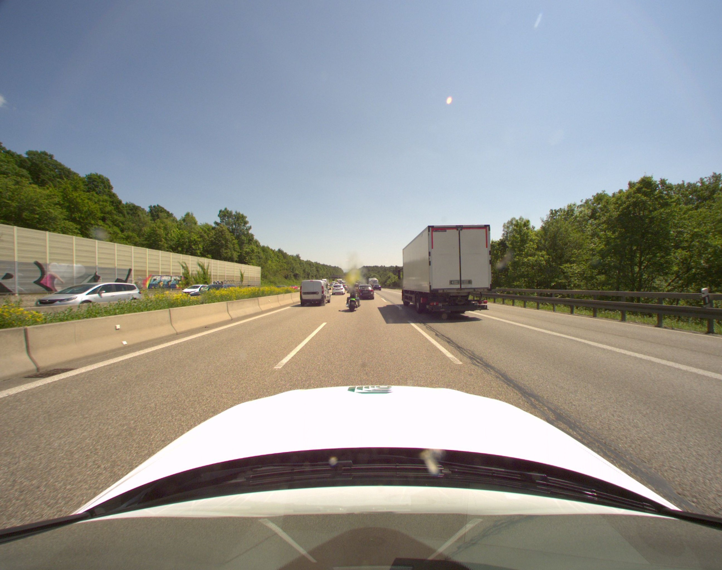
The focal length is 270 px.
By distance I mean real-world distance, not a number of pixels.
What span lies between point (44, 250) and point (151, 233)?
28.4 meters

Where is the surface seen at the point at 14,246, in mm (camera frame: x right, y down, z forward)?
(-25953, -2662, 19912)

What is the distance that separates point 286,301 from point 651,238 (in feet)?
82.4

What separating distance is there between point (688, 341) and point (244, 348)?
11.1 m

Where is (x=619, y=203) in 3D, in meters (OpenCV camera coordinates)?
(17.39, -5.37, 18.50)

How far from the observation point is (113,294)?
15.0 metres

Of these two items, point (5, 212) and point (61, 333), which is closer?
point (61, 333)

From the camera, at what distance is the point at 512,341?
274 inches

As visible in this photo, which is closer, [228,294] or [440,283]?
[440,283]

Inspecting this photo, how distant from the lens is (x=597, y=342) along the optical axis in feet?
22.2

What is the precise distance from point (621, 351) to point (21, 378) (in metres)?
11.5

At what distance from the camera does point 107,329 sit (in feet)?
21.1

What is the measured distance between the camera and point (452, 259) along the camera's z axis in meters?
10.8

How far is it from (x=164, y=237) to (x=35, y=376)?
51.9 meters

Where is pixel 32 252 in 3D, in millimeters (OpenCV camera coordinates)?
(-26019, -2400, 21043)

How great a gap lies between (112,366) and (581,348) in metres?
9.91

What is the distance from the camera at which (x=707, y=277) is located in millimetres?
16222

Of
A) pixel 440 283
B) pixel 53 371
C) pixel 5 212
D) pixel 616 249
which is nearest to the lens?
pixel 53 371

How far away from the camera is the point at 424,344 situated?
6.76 metres

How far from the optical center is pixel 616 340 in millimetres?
6986

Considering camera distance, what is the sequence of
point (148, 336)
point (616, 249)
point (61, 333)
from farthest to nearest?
point (616, 249)
point (148, 336)
point (61, 333)

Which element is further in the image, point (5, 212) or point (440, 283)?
point (5, 212)

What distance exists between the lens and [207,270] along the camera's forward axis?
45.0 m
